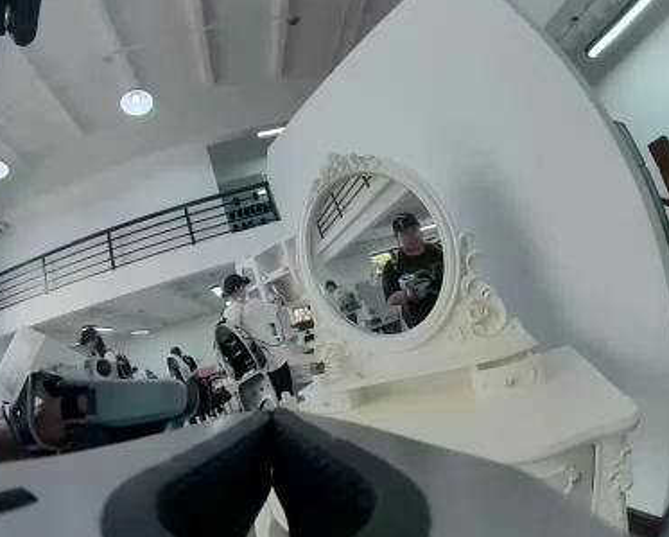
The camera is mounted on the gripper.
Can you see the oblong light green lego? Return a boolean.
False

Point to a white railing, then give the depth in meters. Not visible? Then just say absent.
absent

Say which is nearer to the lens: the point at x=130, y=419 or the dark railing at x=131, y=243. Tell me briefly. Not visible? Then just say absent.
The point at x=130, y=419 is nearer the lens.

